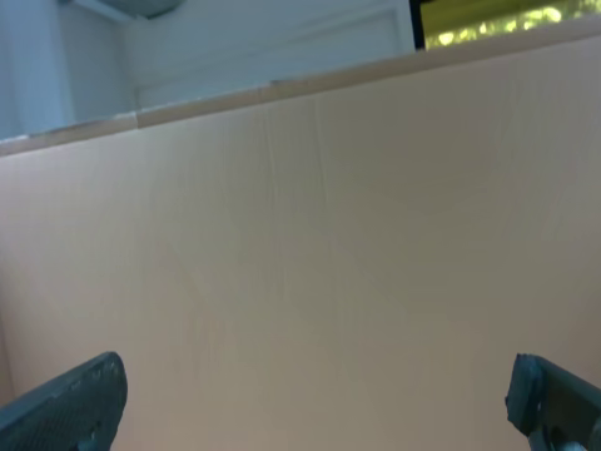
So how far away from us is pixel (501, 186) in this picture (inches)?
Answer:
The depth is 23.3 inches.
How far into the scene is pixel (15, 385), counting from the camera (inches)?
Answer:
Pixel (15, 385) sits about 39.1 inches away.
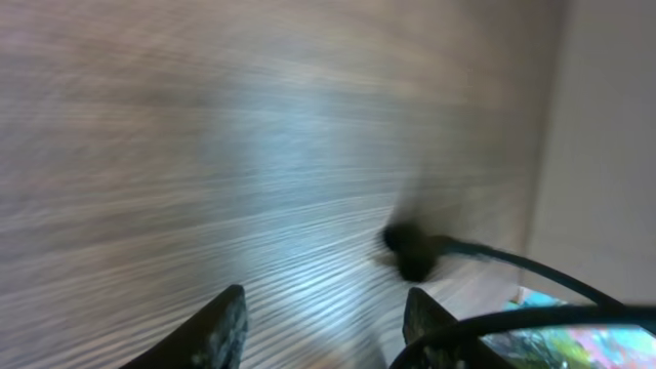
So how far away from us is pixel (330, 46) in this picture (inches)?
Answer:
The depth is 8.9 inches.
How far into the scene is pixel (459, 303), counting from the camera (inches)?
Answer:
Pixel (459, 303) sits about 19.4 inches away.
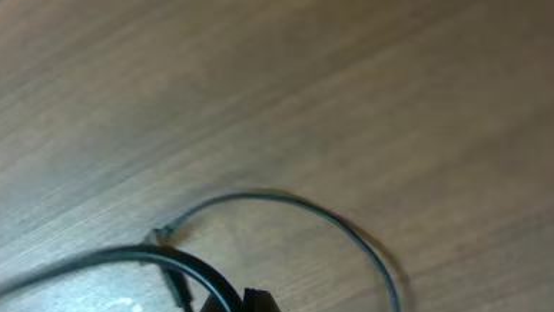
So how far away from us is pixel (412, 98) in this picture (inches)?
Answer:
The depth is 12.2 inches.
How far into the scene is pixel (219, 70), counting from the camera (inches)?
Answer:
Pixel (219, 70) sits about 13.9 inches away.
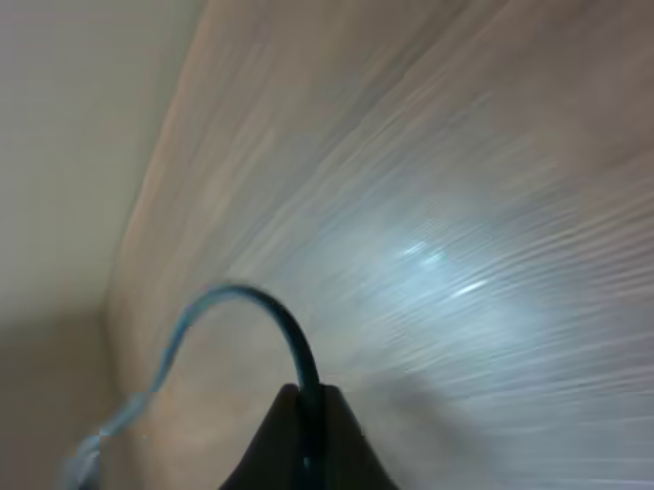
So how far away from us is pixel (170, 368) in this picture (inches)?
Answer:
The depth is 25.0 inches.
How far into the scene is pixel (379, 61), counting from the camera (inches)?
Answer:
Pixel (379, 61) sits about 10.2 inches away.
